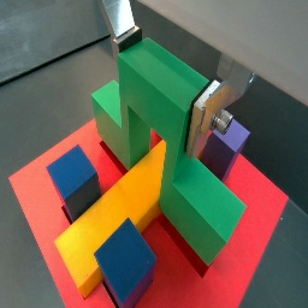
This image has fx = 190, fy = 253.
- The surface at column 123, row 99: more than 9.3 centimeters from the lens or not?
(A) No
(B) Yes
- (B)
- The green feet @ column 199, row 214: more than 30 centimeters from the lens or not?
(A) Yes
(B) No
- (B)
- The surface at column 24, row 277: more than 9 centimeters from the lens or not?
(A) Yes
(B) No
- (A)
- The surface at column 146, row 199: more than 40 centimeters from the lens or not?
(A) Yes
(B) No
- (B)
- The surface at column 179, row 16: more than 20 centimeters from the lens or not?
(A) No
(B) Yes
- (A)
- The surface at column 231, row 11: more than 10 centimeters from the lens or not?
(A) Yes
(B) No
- (B)
